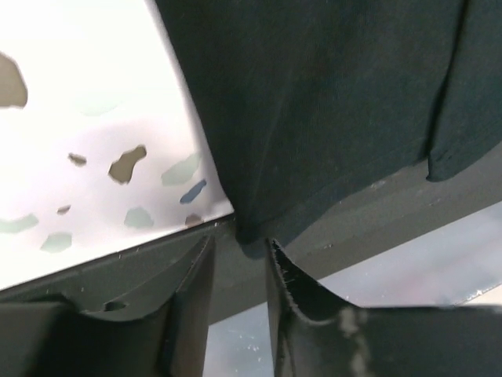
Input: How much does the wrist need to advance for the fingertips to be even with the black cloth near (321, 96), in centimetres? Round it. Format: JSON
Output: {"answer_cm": 4}
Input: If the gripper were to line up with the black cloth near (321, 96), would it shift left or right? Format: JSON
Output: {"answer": "right"}
